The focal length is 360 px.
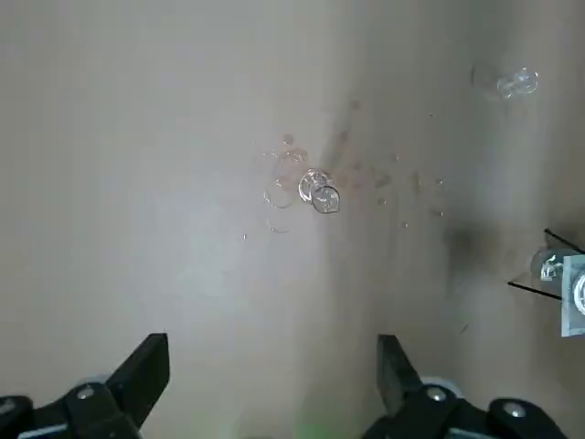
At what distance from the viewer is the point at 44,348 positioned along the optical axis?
0.661m

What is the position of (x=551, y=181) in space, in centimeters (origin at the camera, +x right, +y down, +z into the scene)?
(45.5, -7.6, 62.1)

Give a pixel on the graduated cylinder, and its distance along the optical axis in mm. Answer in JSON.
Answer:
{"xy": [315, 194], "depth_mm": 614}

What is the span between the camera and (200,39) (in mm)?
570

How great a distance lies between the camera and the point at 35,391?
2.216ft

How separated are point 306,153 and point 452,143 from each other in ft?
0.826

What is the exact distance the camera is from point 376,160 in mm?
609

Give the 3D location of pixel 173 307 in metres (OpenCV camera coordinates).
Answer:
(-0.222, 0.153, 0.650)

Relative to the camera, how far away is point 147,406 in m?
0.121

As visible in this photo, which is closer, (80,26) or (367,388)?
(80,26)

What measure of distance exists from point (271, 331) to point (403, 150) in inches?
15.88

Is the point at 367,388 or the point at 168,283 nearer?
the point at 168,283

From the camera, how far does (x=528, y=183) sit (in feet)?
2.036

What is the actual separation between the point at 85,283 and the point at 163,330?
0.536 feet

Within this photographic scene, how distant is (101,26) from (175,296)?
467 mm

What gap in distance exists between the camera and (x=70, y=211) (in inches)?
24.25

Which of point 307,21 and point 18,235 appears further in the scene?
point 18,235

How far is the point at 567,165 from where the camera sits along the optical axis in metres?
0.616
